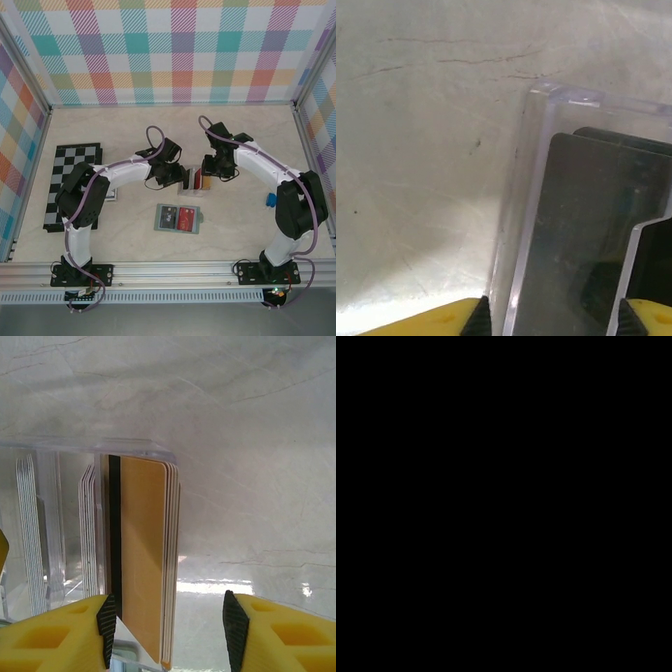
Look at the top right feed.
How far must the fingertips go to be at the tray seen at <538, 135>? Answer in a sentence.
From the fingertips, the distance to the tray seen at <538, 135> comes to 52 mm.
